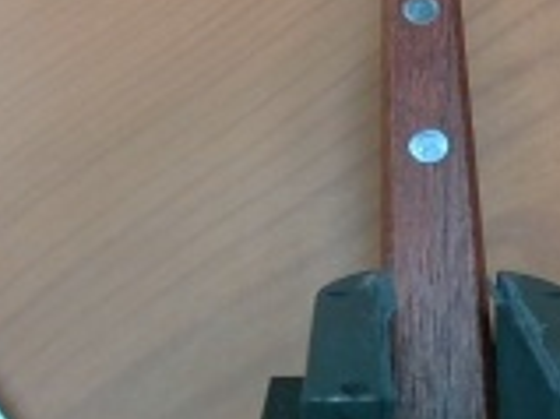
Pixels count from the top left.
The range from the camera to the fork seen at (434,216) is 10 cm.
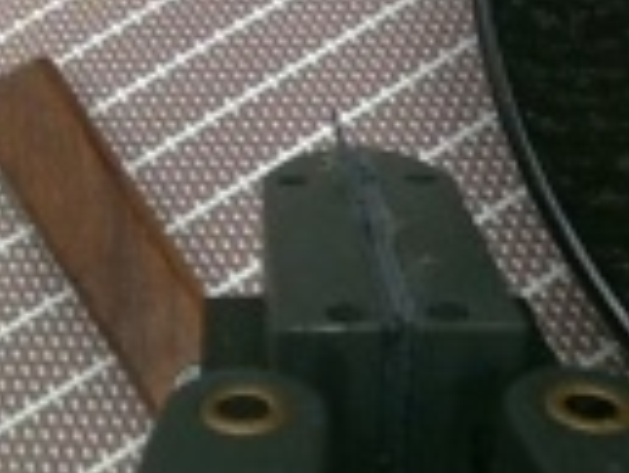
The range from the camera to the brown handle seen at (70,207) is 16 cm.
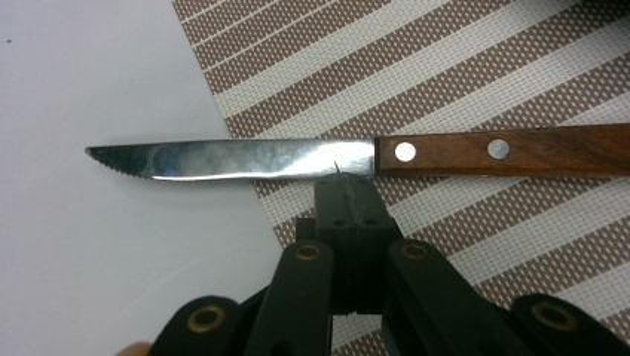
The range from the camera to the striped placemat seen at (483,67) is 11 cm.
